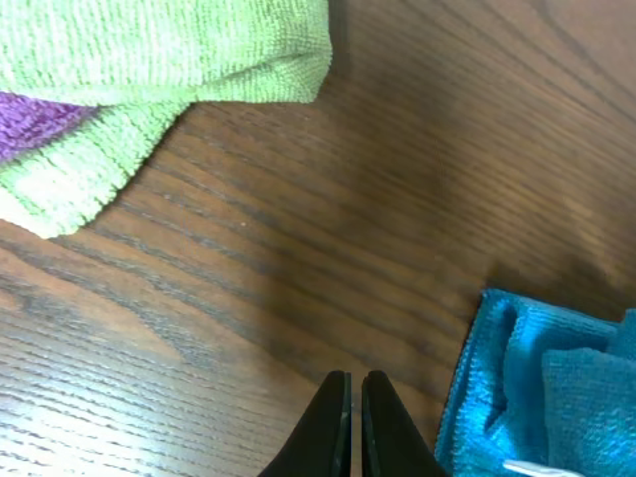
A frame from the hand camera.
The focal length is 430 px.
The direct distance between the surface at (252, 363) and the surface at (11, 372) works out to 8.4 cm.
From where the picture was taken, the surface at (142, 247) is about 17.4 cm away.
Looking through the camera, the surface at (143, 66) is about 11.3 cm away.
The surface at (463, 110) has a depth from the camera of 21.0 cm.
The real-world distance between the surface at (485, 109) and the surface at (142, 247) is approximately 17.3 cm.
